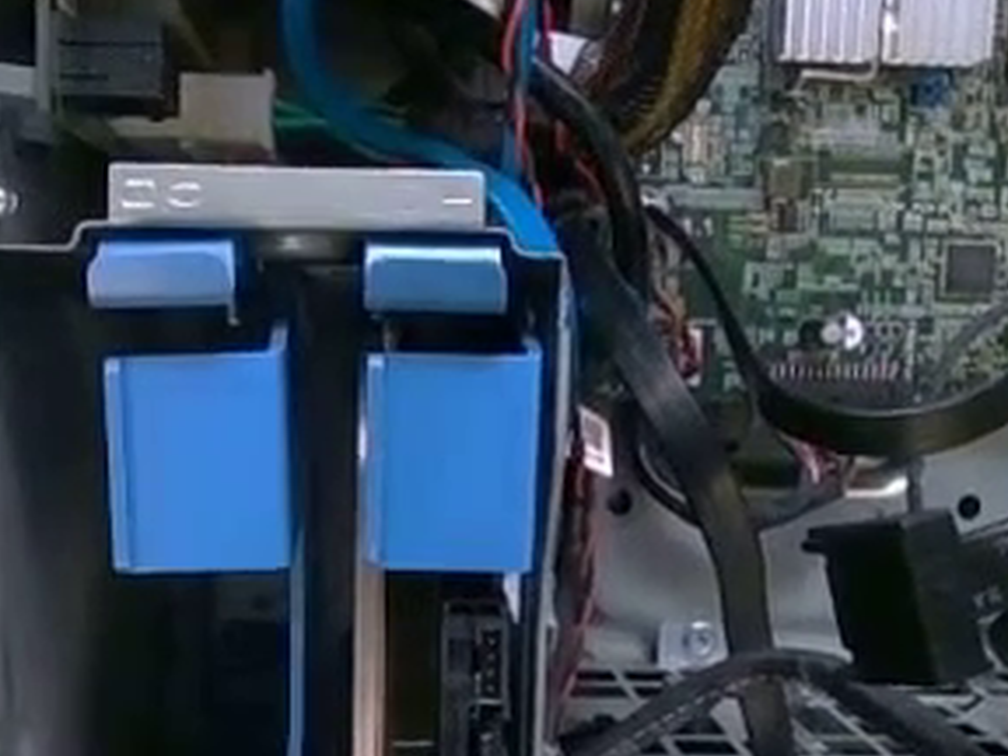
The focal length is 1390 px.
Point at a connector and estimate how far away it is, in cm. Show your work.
Pixel: (904, 614)
Edge pixels: (878, 519), (915, 683)
Apparent span = sqrt((915 - 878)^2 + (683 - 519)^2) = 168 px
True span ≈ 1.5 cm
Distance = focal length * true span / apparent span = 1390 * 1.5 / 168 = 12.4 cm
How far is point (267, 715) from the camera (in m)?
0.307
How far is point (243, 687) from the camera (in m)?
0.307
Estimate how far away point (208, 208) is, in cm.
16.3
